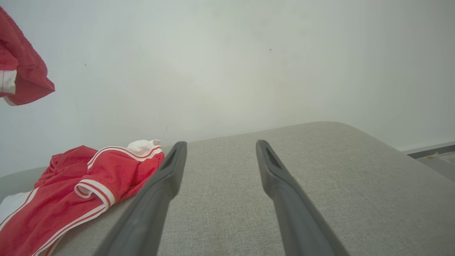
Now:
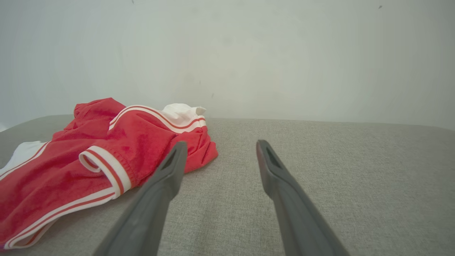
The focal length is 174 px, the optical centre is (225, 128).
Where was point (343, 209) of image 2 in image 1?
[251, 181]
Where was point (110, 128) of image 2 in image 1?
[89, 167]
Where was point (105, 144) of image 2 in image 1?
[91, 177]
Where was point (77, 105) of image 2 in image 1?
[53, 156]
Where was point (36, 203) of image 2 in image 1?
[45, 228]
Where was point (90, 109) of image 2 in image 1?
[67, 157]
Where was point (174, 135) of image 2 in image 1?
[139, 162]
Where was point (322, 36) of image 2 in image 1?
[238, 73]
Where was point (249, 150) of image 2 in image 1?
[196, 162]
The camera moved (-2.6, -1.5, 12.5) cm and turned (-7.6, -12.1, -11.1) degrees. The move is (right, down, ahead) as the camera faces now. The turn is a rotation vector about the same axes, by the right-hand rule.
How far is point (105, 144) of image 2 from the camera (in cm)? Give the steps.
Same point in image 1: (91, 177)
Lens distortion: small
Corrected for the turn = (91, 177) rotated by (7.6, 12.1, 11.1) degrees = (140, 129)
Disparity in x = 140 − 105 = 35 px
Pixels from centre = 140 − 225 = -85 px
Depth = (focal length × move right − pixels from centre × move ahead) / disparity = (174 × (-2.6) − (-85) × 12.5) / 35 = (-452.4 − (-1062.5)) / 35 = 610.1 / 35 = 17.4 cm
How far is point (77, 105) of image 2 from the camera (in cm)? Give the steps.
Same point in image 1: (53, 156)
Lens distortion: too large to triangulate
Depth by eye ≈ 27.9 cm
